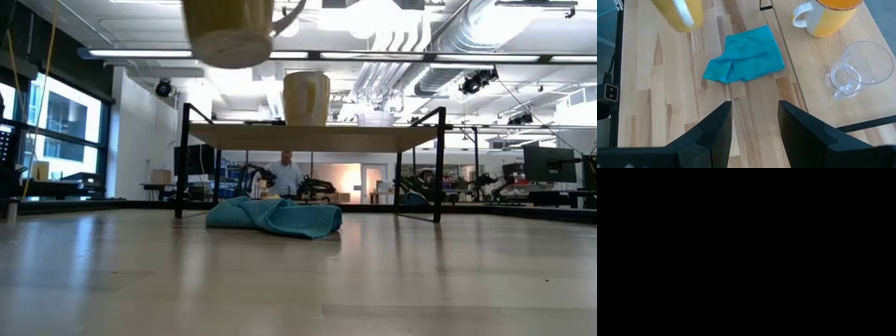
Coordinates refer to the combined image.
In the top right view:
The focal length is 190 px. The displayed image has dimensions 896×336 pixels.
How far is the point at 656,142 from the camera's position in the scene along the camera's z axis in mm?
482

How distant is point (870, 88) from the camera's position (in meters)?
0.354

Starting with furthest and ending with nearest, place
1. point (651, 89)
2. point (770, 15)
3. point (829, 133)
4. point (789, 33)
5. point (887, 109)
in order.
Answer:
1. point (770, 15)
2. point (651, 89)
3. point (789, 33)
4. point (887, 109)
5. point (829, 133)

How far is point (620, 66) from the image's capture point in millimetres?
557

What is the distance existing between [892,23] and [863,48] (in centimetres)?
159.1

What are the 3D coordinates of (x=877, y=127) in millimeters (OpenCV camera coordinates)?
(326, 109, 473)

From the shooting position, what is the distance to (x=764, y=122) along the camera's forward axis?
19.33 inches

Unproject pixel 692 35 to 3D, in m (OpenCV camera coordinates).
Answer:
(-0.172, -0.157, 0.584)

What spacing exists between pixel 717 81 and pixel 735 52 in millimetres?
99

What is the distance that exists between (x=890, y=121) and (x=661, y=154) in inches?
14.65

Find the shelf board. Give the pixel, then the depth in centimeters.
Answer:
(810,59), 38.1 centimeters

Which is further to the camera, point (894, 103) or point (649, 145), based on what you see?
point (649, 145)

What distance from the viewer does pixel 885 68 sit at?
35.7 centimetres

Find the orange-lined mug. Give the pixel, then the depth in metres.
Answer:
(833, 1), 0.338 metres

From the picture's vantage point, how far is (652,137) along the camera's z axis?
486 mm

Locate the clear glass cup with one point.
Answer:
(856, 70)

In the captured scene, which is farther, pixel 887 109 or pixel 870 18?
pixel 870 18

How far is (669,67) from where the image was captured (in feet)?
1.803

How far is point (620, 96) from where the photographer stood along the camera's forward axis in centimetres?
52.5

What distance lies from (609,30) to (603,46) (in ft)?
0.534
